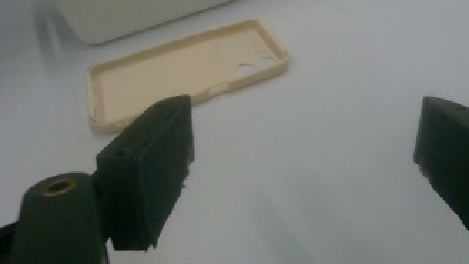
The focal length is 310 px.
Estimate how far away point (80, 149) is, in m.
0.222
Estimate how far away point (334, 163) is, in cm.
20.7
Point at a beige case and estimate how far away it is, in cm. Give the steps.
Location: (181, 74)
Endpoints: (89, 104), (278, 41)
Size in the image = √((278 − 89)² + (104 − 41)²) = 199 px
True size ≈ 16.8 cm
Depth = focal length × true size / size in the image = 310 × 16.8 / 199 = 26.2 cm
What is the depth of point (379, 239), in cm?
17.2
